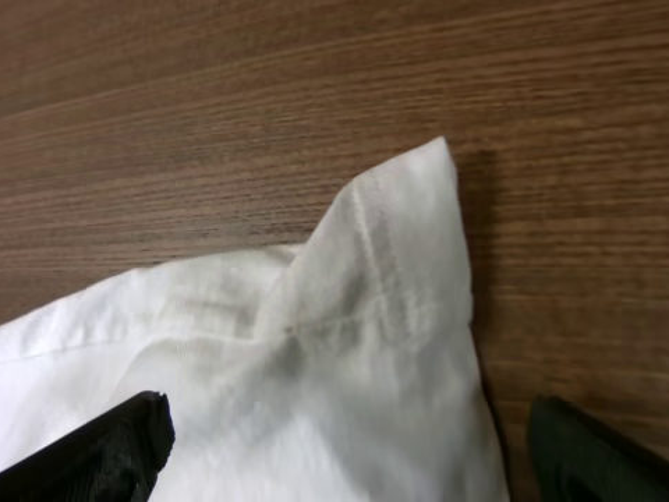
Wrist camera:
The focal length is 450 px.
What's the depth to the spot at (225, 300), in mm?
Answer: 152 millimeters
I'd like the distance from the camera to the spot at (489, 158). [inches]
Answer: 5 inches
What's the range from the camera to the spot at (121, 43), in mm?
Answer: 201 millimeters
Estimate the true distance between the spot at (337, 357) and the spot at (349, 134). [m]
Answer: 0.07 meters
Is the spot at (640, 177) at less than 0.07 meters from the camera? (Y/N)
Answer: N
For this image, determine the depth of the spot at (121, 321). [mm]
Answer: 172 millimeters
